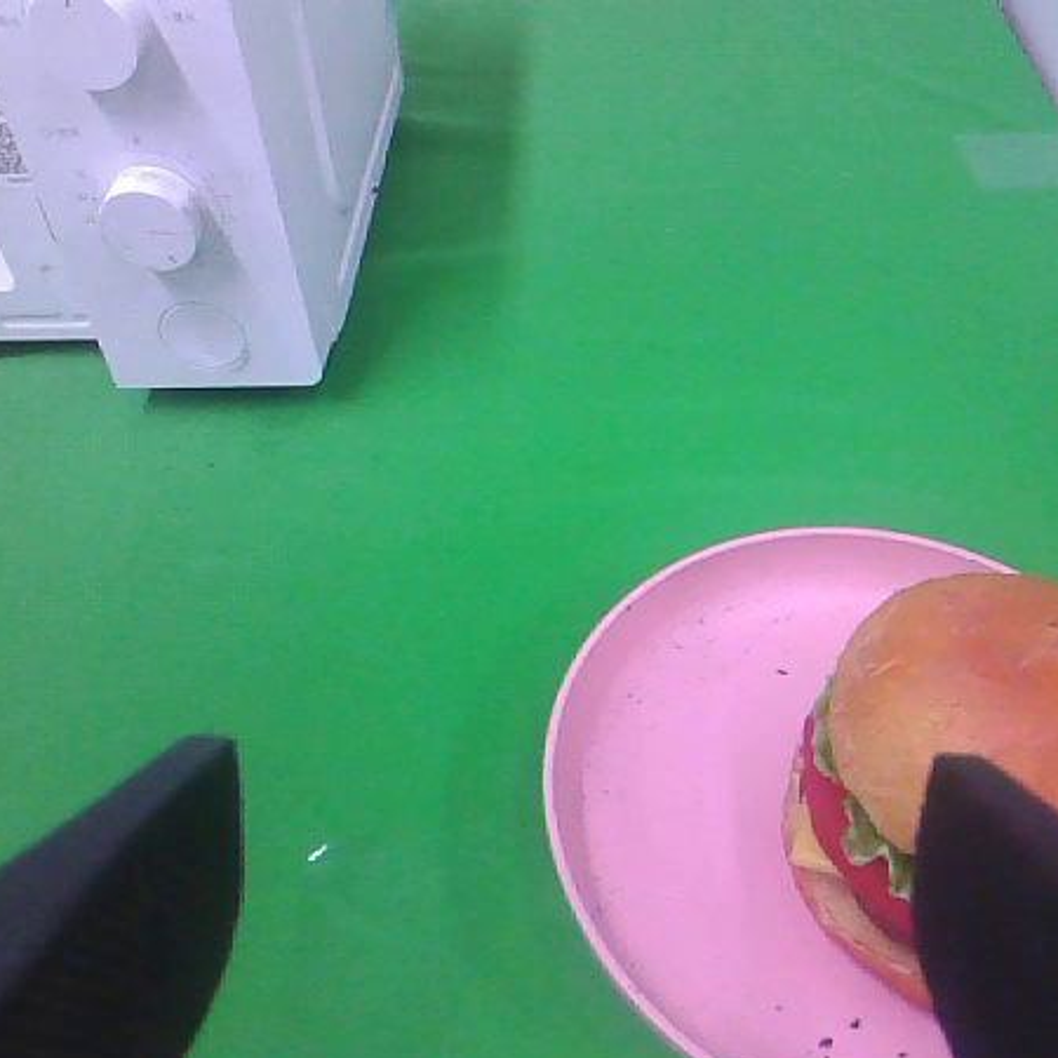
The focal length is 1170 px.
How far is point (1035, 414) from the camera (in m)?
0.523
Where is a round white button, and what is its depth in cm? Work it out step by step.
Position in the image: (85, 41)
Endpoints: (31, 45), (144, 45)
Apparent size = 144 - 31 = 113 px
Real size: about 3.7 cm
Distance from the camera = focal length * real size / apparent size = 1170 * 3.7 / 113 = 38.3 cm
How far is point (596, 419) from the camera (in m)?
0.525
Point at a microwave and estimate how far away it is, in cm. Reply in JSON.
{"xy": [144, 177], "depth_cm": 43.6}
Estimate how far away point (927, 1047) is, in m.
0.342
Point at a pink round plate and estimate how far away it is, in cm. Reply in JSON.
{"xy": [687, 694], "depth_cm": 42.4}
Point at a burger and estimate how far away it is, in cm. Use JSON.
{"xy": [1016, 671], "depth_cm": 31.5}
